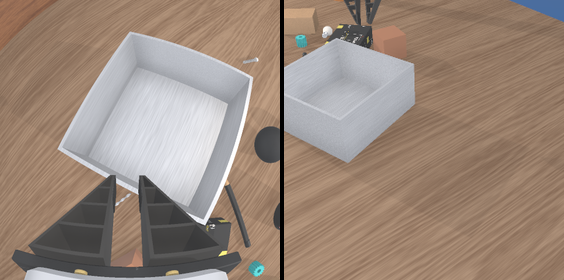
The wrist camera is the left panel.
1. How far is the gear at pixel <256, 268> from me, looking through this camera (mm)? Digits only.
176
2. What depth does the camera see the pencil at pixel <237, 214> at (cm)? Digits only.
21.3
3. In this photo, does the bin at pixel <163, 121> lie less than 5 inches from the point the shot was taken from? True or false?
False.
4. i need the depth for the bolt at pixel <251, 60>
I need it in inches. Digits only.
10.6
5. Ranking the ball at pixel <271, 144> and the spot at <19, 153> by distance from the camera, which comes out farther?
spot at <19, 153>
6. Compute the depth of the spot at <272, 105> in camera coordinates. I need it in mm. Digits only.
254
